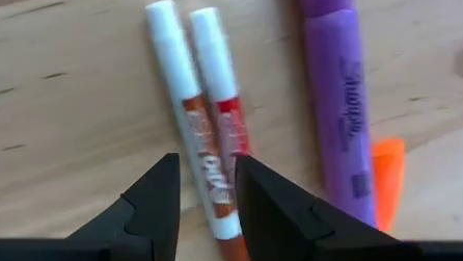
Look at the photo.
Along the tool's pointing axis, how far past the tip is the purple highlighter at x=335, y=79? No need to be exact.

2 centimetres

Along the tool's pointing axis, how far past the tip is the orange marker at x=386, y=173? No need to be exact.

3 centimetres

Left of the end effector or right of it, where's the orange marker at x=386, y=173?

Right

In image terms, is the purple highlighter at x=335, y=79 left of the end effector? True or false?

False

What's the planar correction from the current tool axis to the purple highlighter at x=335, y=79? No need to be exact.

Right by 4 centimetres; up by 3 centimetres

